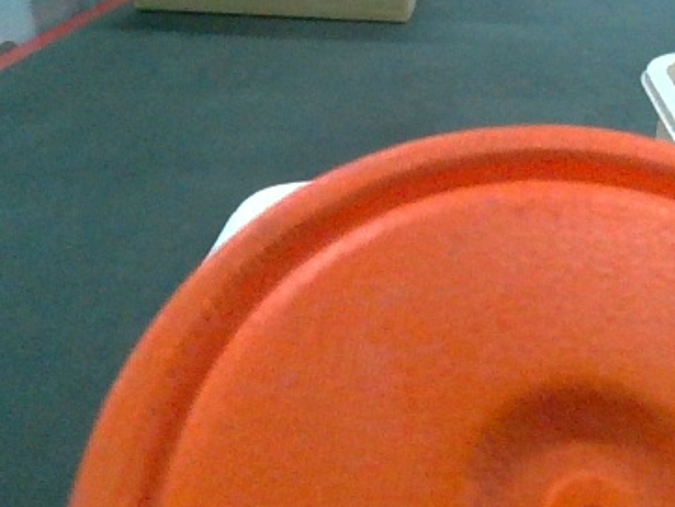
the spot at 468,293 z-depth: 0.074 metres.
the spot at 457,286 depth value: 0.075 metres.
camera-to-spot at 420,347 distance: 0.073 metres.
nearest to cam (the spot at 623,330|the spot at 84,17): The spot at 623,330.
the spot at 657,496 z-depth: 0.068 metres.
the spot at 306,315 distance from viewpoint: 0.076 metres.
